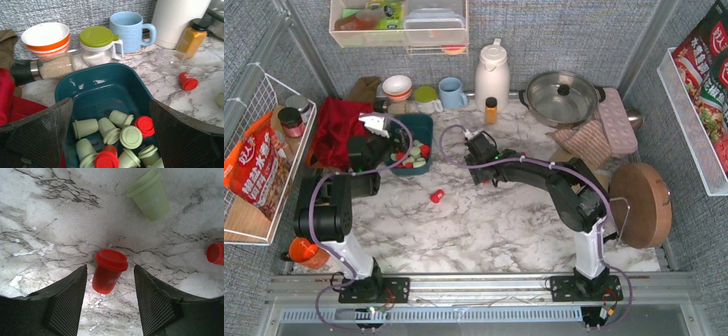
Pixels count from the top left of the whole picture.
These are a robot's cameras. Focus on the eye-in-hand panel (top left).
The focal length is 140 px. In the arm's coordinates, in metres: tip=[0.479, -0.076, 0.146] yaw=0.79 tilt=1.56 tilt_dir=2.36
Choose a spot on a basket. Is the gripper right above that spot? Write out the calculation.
Basket: pixel (101, 87)
Spot straight below the gripper: (106, 134)
Gap right in the image ~ -0.014 m
Gap up in the image ~ 0.120 m
Image right, in the arm's axes = (cos(yaw), sin(yaw)) = (cos(0.79), sin(0.79)) = (0.704, 0.710)
Image up, in the arm's axes = (-sin(yaw), cos(yaw)) = (-0.710, 0.704)
Move = gap right * image right + gap up * image up = -0.014 * (0.704, 0.710) + 0.120 * (-0.710, 0.704) = (-0.095, 0.075) m
Target = tip + move = (0.479, -0.076) + (-0.095, 0.075) = (0.384, -0.001) m
Distance to move = sqrt((-0.095)**2 + 0.075**2) = 0.121 m
Lined up (within 0.02 m)? 0.121 >= 0.02, so no
